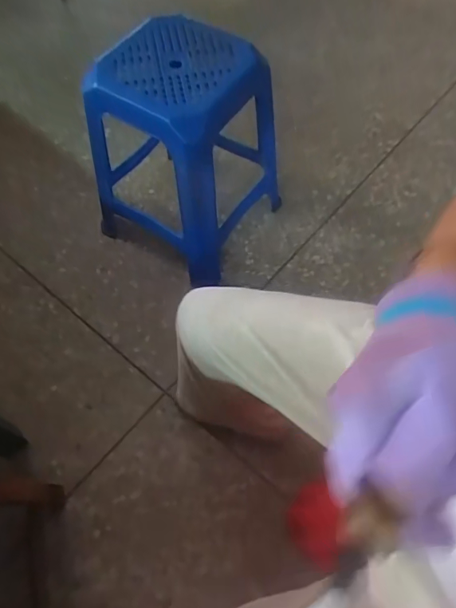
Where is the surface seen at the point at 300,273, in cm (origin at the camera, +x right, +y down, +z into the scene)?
(17.7, -7.5, 113.9)

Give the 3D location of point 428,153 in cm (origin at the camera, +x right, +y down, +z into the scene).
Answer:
(55.4, -41.5, 128.7)

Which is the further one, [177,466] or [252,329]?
[177,466]

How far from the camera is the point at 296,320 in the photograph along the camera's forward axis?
0.498 m

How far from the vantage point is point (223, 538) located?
859mm

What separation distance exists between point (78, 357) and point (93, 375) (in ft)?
0.212

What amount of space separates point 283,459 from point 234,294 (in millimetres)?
492

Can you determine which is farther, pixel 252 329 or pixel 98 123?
pixel 98 123

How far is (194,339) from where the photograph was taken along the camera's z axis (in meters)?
0.538

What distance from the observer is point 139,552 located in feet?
2.800

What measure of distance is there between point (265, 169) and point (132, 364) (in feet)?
2.084

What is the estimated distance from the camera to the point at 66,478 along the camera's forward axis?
0.942 m

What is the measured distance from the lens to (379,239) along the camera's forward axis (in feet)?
3.855

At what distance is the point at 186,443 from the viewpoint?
37.62 inches

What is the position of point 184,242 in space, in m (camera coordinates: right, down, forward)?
(-0.099, -0.139, 1.059)

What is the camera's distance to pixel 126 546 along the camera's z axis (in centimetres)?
85.8

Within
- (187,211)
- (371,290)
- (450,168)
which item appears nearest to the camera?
(187,211)

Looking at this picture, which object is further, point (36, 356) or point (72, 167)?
point (72, 167)

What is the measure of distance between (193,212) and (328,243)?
36.5 centimetres

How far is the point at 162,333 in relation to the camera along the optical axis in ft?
3.476

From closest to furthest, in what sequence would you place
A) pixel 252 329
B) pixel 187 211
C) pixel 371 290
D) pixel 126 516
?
pixel 252 329
pixel 126 516
pixel 187 211
pixel 371 290

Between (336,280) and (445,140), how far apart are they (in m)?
0.563

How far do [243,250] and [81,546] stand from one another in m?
0.745
